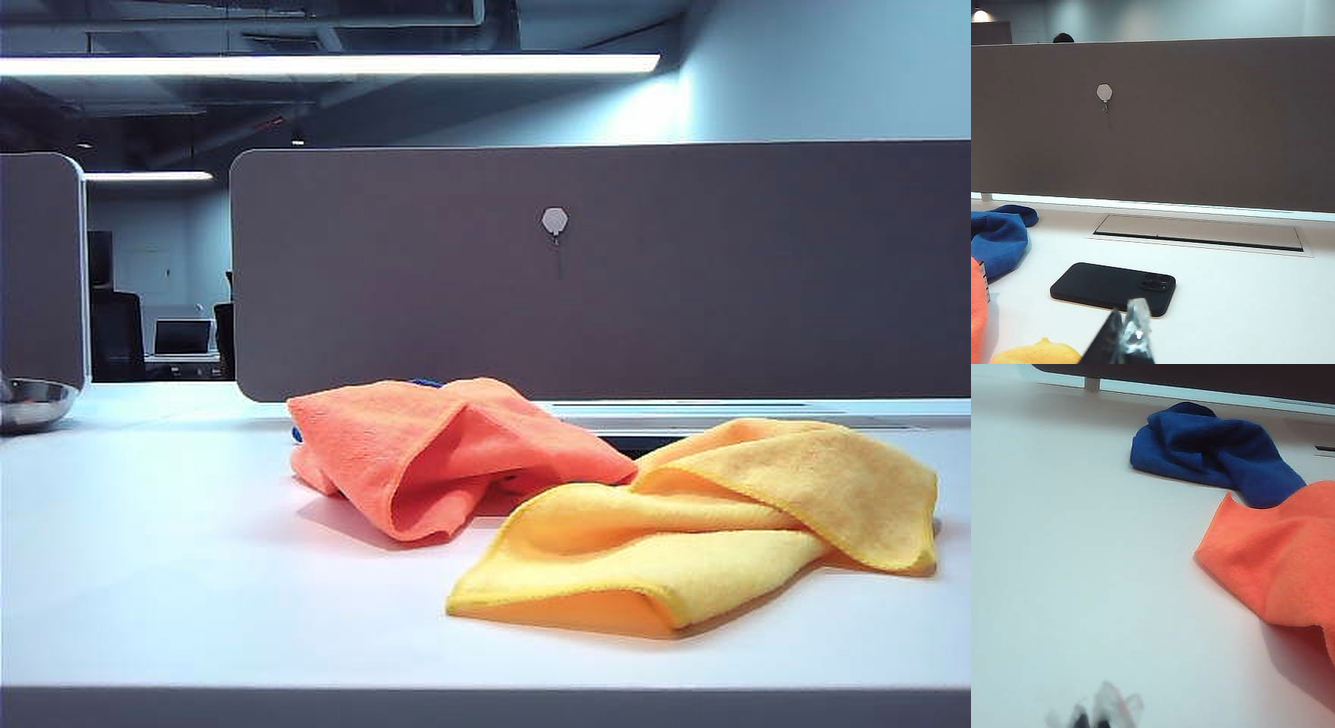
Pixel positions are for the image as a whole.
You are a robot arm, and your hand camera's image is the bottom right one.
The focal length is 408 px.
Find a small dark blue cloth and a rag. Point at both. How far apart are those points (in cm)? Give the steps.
Small dark blue cloth: at (1213, 446), depth ≈ 48.2 cm
Rag: at (1327, 578), depth ≈ 27.1 cm
Difference across the image ≈ 15.3 cm
Depth difference = 48.2 - 27.1 = 21.1 cm
Straight-line distance = sqrt(difference across the image^2 + depth difference^2) = sqrt(15.3^2 + 21.1^2) = 26.1 cm
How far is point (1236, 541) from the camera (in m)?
0.34
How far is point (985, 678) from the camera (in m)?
0.26
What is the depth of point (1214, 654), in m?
0.30
